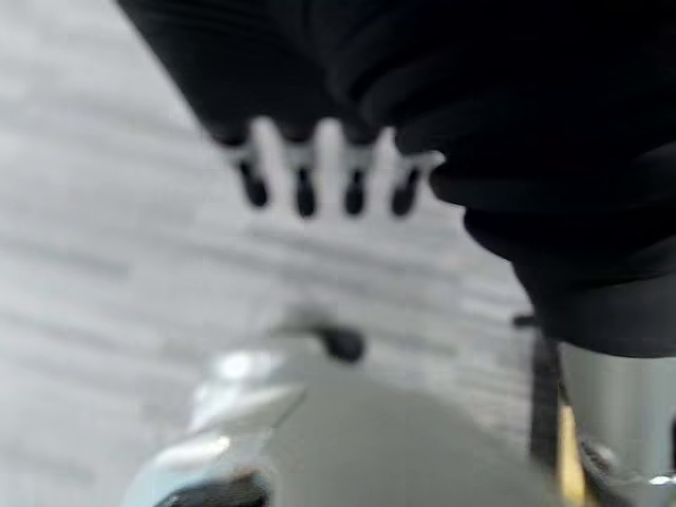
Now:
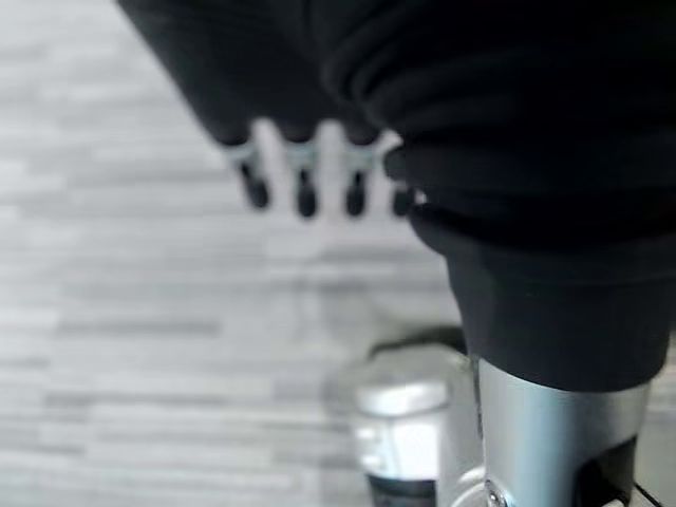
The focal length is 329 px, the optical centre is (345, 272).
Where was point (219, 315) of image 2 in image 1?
[132, 258]
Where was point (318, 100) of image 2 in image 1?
on the gripper
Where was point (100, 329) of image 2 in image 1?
[11, 242]
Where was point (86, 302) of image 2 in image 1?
[5, 213]
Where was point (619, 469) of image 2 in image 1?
moved
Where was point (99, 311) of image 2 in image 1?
[16, 224]
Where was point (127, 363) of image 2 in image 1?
[26, 282]
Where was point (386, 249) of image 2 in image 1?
[311, 239]
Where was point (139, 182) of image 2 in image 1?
[98, 114]
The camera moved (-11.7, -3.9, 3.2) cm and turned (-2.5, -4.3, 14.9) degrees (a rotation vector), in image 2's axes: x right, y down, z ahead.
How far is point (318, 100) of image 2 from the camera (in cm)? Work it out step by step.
Same point in image 1: it moves with the camera, so can't triangulate
Depth by eye ≈ 10.8 cm
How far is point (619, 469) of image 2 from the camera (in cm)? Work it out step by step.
Same point in image 1: it moved, so can't triangulate
Depth by eye ≈ 15.5 cm
